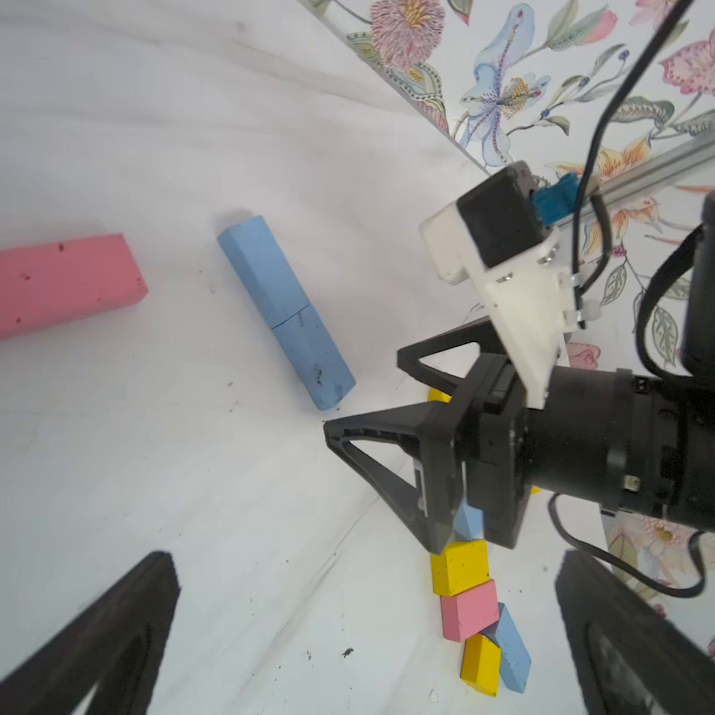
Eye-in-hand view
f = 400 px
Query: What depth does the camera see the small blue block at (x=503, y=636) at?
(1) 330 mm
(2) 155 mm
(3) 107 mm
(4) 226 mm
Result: (1) 330 mm
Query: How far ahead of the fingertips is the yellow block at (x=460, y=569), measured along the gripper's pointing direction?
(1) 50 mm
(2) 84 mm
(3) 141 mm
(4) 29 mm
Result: (3) 141 mm
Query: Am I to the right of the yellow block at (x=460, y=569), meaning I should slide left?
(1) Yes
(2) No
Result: (2) No
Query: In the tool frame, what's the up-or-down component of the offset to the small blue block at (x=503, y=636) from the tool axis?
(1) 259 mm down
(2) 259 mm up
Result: (1) 259 mm down
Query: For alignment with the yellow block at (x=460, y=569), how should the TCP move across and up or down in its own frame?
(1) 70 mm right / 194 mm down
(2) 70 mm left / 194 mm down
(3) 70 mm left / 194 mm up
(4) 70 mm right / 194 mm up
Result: (1) 70 mm right / 194 mm down
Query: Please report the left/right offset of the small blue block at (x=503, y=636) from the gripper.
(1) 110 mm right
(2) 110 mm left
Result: (1) 110 mm right
